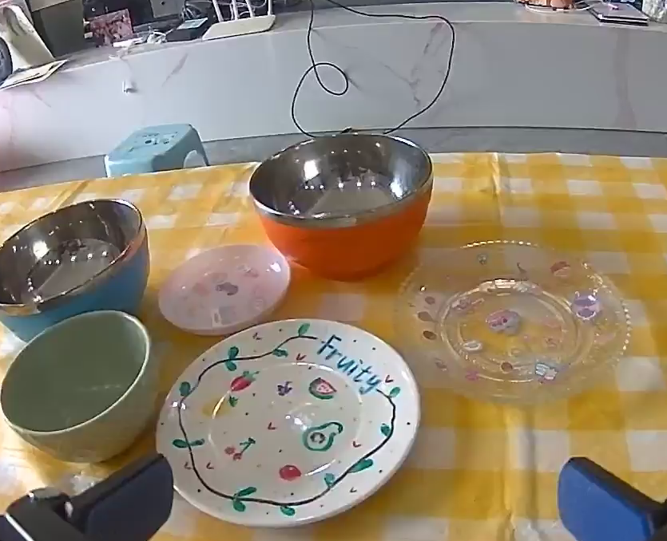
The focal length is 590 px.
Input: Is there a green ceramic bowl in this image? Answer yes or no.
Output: yes
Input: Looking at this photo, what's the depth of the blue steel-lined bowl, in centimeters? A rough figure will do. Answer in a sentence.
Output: The blue steel-lined bowl lies at roughly 41 cm from the camera.
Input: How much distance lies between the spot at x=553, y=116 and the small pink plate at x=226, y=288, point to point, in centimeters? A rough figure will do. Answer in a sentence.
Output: The segment joining the spot at x=553, y=116 and the small pink plate at x=226, y=288 has a length of 129 cm.
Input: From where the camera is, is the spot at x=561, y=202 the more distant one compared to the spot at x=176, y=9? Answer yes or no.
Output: no
